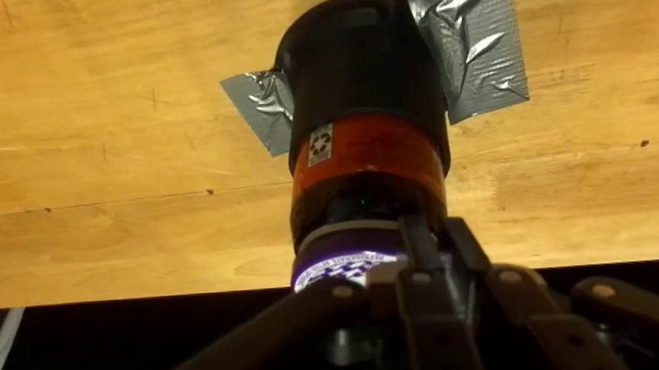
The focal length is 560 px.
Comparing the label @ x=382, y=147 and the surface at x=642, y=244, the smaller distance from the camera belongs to the label @ x=382, y=147.
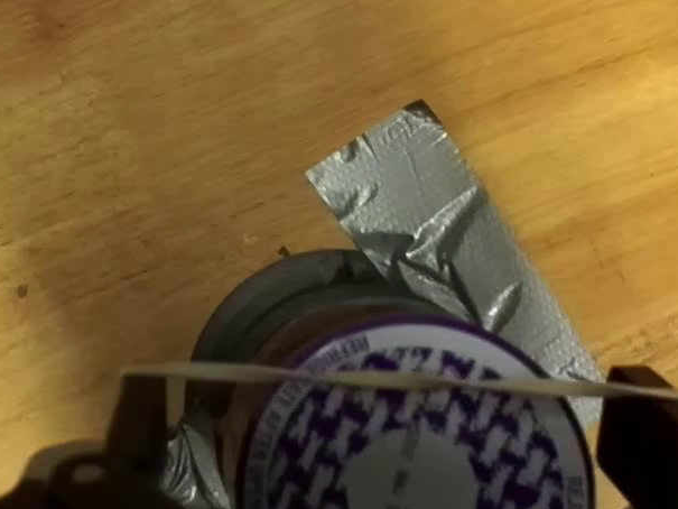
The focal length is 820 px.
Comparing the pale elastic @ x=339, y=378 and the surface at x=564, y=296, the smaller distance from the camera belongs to the pale elastic @ x=339, y=378.
